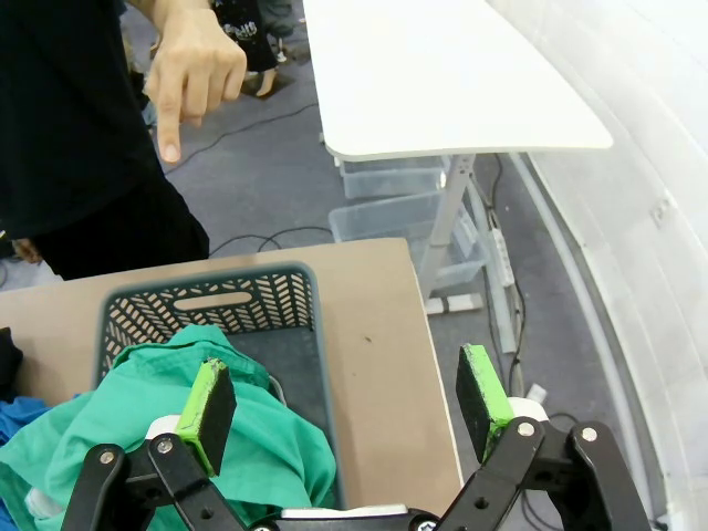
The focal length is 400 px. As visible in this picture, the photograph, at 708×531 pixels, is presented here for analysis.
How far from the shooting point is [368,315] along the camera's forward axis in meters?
0.481

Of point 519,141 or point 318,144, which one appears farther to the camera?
point 318,144

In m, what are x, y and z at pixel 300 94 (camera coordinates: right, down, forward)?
(-0.315, -1.063, 2.186)

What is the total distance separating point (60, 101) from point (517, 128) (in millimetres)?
781

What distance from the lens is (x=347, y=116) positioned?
685 millimetres

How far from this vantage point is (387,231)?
61.84 inches

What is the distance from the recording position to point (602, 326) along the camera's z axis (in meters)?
1.412

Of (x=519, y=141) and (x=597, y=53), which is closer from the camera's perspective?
(x=519, y=141)

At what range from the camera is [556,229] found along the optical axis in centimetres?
165.4

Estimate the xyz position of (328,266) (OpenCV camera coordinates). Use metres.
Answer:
(-0.034, -0.013, 0.516)

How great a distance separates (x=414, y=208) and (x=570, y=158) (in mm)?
730

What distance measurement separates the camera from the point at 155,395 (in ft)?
0.786

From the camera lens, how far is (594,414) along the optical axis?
1267 millimetres

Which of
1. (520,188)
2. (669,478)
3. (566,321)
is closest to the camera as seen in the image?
(669,478)

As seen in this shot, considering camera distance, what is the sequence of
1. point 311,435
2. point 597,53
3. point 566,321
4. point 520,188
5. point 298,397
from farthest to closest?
1. point 520,188
2. point 566,321
3. point 597,53
4. point 298,397
5. point 311,435

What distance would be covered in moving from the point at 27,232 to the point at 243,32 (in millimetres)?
1814

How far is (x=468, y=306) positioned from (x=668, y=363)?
796mm

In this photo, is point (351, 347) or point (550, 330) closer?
point (351, 347)

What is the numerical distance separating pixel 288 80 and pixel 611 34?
6.063 feet

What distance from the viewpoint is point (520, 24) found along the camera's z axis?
5.291 ft

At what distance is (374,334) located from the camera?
46.8 cm

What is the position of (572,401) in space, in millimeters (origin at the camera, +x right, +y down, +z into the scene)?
(813, 465, 1300)

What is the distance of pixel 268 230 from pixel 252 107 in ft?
2.977
